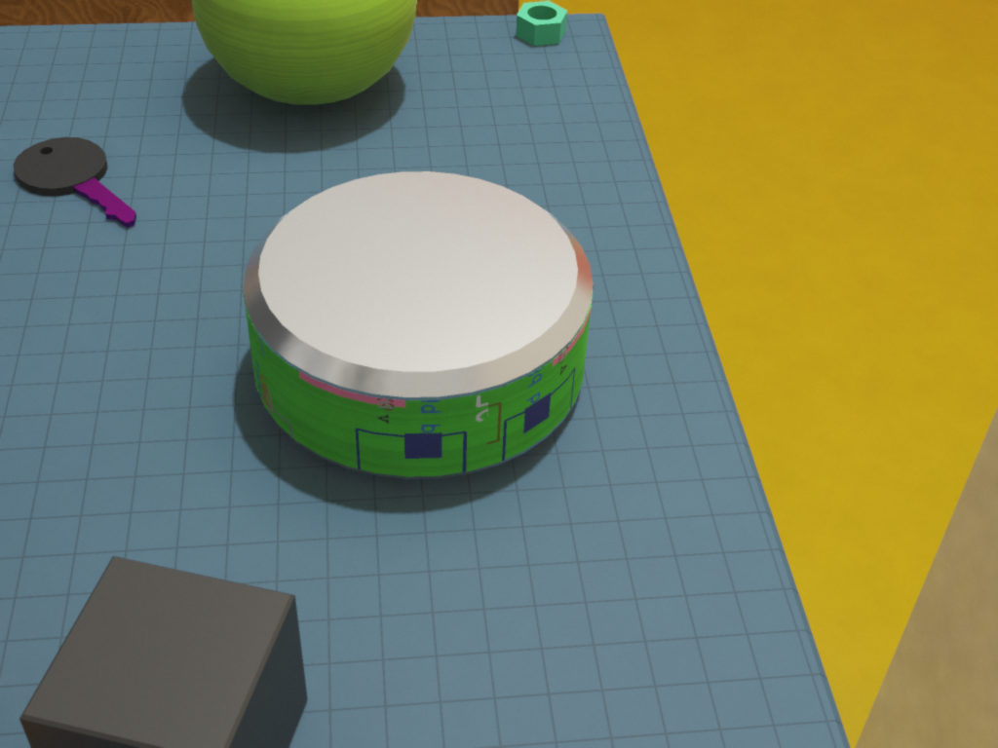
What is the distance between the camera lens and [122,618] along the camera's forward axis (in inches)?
9.36

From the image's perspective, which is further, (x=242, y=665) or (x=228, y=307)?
(x=228, y=307)

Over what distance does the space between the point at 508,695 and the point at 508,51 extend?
0.26 meters

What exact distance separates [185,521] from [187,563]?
0.01 metres

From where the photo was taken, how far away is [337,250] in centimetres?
32.0

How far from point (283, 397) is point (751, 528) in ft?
0.37

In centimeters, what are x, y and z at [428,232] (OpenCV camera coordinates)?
(-1.8, -3.5, 32.6)

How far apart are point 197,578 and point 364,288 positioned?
0.297 ft

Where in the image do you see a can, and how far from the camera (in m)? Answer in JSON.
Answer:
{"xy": [418, 323], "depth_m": 0.301}

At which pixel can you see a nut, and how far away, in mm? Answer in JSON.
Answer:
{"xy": [541, 23], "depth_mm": 458}

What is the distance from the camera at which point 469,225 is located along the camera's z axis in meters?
0.33

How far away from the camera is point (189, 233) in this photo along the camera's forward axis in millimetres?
380

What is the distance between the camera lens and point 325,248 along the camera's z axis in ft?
1.05

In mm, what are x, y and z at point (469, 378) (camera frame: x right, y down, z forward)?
(-7, 1, 291)

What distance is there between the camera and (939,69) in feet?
6.60

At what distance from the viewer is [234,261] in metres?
0.37

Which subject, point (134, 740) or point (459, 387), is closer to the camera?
point (134, 740)

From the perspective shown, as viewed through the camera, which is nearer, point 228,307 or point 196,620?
point 196,620

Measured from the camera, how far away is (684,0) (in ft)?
7.04
